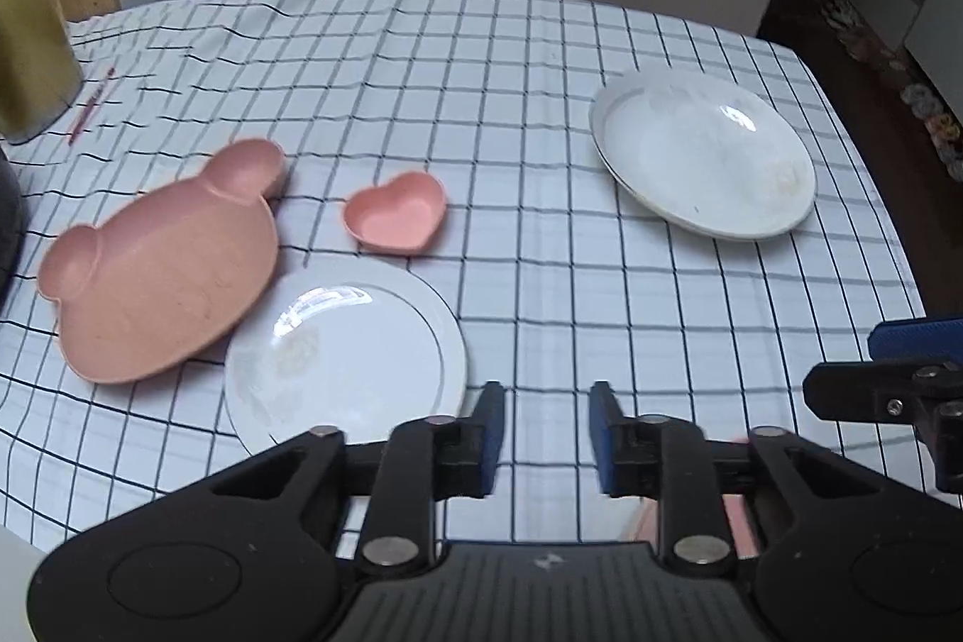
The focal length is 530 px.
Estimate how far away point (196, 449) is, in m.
0.270
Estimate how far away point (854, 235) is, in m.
0.434
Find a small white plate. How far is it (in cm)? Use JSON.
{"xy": [704, 152], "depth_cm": 46.0}
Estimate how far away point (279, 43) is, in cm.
49.7
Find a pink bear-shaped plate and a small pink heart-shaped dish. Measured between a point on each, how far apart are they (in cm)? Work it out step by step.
Pink bear-shaped plate: at (148, 286), depth ≈ 32.0 cm
Small pink heart-shaped dish: at (397, 216), depth ≈ 38.5 cm
Offset in the image plane ≈ 19.7 cm
Depth offset = 38.5 - 32.0 = 6.5 cm
Straight-line distance = √(offset in the image plane² + depth offset²) = √(19.7² + 6.5²) = 20.7 cm
